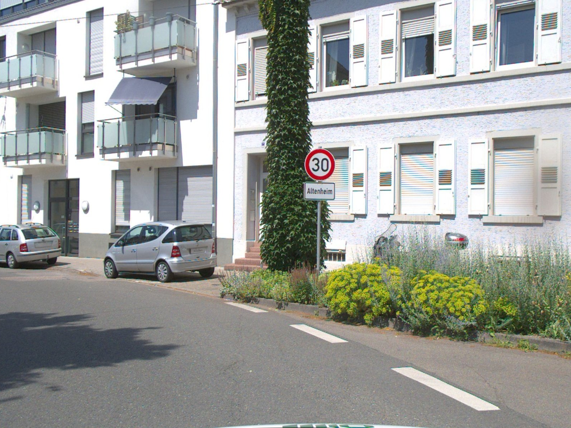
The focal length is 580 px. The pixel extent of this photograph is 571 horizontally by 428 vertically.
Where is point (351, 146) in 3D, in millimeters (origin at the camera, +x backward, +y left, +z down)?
(-16805, -1935, -1884)

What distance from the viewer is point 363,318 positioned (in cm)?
914

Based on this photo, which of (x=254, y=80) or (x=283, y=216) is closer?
(x=283, y=216)

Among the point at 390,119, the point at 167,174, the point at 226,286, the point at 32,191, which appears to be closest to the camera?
the point at 226,286

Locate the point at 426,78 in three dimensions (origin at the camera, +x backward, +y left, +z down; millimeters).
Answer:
(-15825, -3891, -3568)

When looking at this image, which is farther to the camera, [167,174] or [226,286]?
[167,174]

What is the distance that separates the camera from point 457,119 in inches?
595

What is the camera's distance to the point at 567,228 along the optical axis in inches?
538

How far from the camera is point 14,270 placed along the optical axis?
65.2 feet

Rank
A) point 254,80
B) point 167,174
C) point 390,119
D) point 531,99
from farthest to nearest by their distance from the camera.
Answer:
point 167,174, point 254,80, point 390,119, point 531,99

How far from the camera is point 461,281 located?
27.3 feet

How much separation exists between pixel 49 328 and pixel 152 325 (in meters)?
1.44

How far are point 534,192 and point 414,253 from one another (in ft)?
22.4

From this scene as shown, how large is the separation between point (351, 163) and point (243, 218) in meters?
4.24

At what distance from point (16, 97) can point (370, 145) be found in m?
17.1

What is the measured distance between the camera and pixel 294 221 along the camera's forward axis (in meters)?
11.7

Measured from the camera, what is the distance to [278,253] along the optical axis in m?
12.0

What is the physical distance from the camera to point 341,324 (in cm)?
892

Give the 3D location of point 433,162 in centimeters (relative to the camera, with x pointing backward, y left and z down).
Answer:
(-1560, -403, -133)

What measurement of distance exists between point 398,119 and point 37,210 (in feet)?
54.9

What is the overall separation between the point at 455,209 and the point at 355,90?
441cm

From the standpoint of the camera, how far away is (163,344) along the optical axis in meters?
7.30

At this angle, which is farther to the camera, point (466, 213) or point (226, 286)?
point (466, 213)
